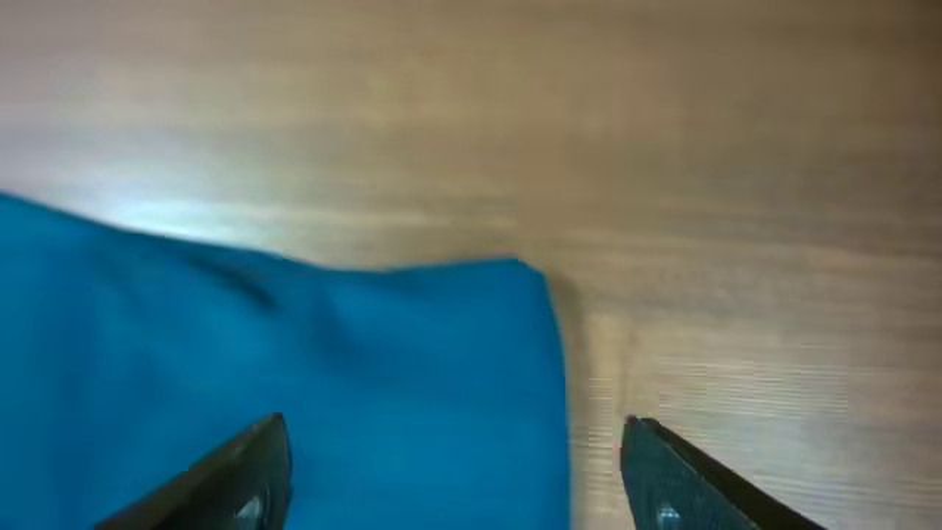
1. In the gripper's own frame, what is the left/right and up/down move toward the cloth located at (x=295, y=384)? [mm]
94 millimetres to the left, 97 millimetres down
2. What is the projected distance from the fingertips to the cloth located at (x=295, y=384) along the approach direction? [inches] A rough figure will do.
5 inches
